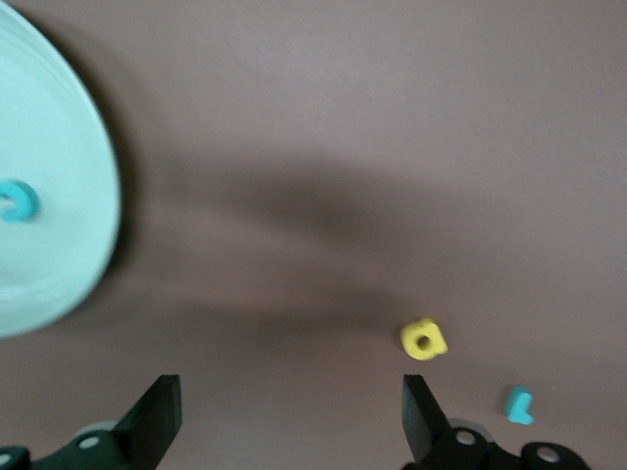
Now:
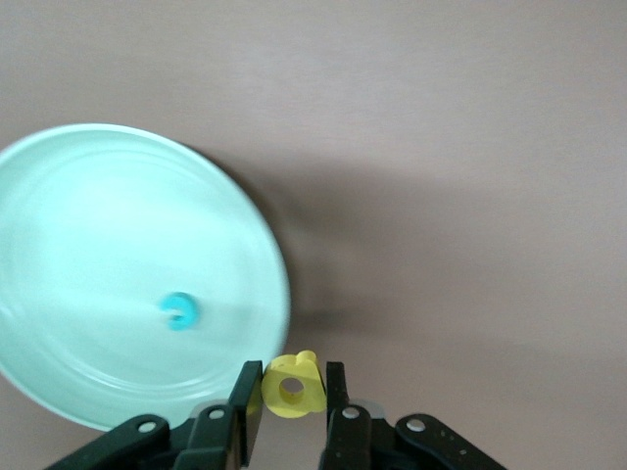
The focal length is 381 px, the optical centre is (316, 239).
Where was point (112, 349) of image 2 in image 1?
out of view
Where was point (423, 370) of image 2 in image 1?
[296, 282]
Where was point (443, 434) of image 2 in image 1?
on the gripper
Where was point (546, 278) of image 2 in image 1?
[421, 182]
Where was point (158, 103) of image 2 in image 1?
out of view
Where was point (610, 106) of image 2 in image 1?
out of view
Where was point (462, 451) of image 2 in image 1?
on the gripper
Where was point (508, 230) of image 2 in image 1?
[380, 126]
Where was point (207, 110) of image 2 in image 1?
out of view
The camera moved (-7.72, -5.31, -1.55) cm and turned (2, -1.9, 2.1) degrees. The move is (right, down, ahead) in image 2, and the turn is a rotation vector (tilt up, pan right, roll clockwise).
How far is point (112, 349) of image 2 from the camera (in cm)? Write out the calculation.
In image 1: out of view, so can't triangulate
Estimated depth ≈ 25.5 cm
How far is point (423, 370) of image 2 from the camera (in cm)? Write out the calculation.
In image 1: (296, 282)
Lens distortion: small
With the camera's turn undone = (296, 282) rotated by (-2, 1.9, -2.1) degrees = (310, 296)
Shift in x = 310 − 423 = -113 px
Pixels from centre = 310 − 316 = -6 px
Depth = (focal length × move right − pixels from centre × move ahead) / shift = (381 × (-7.72) − (-6) × (-1.55)) / (-113) = (-2941.32 − 9.3) / (-113) = -2950.62 / (-113) = 26.1 cm
